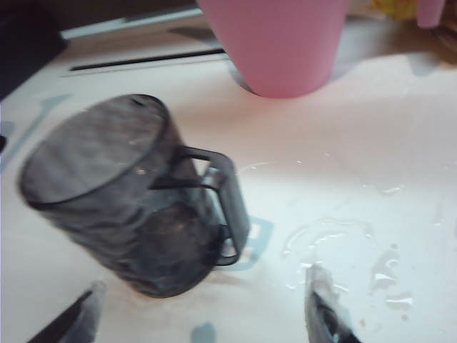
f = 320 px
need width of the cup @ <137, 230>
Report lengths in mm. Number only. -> 72
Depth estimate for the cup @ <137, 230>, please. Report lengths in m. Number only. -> 0.152
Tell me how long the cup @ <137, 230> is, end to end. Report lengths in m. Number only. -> 0.124
